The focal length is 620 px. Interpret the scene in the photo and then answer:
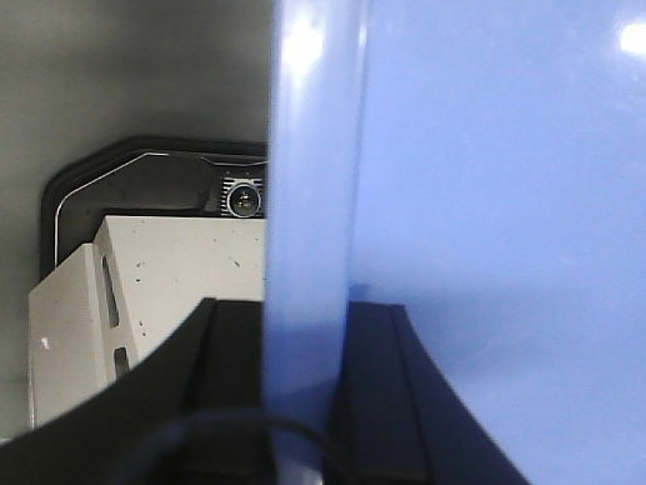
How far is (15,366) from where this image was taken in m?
1.196

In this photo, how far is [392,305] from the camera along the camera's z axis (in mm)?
125

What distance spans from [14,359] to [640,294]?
1253 mm

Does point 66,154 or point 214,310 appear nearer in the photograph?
point 214,310

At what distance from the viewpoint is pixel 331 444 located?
9.4 cm

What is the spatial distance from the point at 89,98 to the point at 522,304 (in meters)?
0.877

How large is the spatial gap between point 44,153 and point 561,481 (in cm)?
89.4

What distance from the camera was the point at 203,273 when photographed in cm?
92.0

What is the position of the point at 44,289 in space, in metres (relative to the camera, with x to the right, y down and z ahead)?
(-0.418, 0.070, 0.914)

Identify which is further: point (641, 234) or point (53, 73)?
point (53, 73)

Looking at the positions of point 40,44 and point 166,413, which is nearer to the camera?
point 166,413

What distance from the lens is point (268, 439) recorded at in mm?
92

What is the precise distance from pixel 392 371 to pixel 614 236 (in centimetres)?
6.7

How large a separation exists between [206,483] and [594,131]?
9.8 centimetres

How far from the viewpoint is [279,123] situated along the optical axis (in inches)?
3.46

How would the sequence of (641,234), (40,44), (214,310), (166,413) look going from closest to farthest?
1. (166,413)
2. (214,310)
3. (641,234)
4. (40,44)

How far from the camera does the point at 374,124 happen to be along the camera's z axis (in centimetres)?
12.9

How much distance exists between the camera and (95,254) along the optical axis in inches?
35.70

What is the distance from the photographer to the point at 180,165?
0.952 metres

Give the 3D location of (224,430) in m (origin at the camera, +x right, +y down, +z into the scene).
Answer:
(-0.014, 0.026, 0.087)

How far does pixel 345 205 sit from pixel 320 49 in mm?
24

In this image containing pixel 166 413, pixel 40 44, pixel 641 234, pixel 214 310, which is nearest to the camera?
pixel 166 413

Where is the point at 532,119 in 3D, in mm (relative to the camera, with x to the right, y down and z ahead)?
(41, -24, 123)
